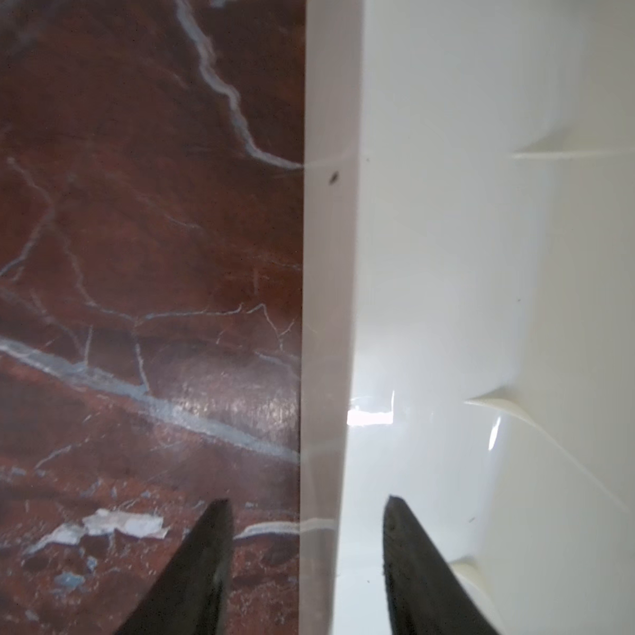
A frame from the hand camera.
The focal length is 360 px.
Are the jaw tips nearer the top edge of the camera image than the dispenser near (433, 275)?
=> No.
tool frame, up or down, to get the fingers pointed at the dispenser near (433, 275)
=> Up.
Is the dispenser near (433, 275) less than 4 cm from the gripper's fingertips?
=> No.
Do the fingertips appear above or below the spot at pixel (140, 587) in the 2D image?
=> Above.
